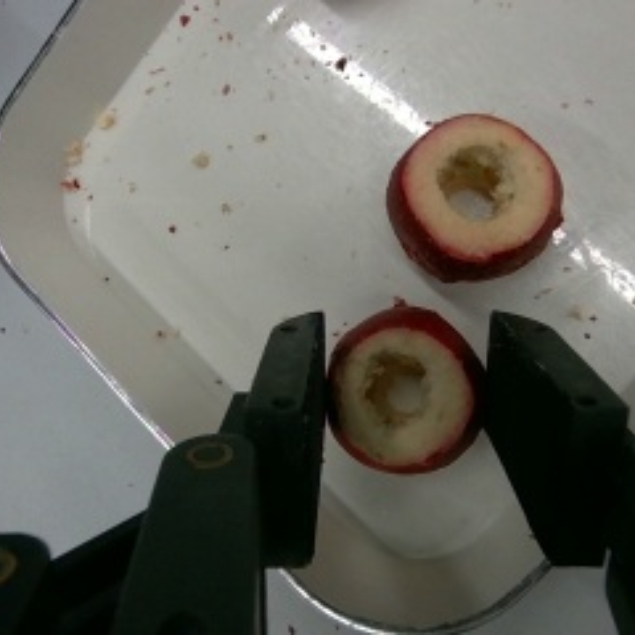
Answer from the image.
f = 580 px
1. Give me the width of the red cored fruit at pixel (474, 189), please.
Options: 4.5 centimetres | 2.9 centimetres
2.9 centimetres
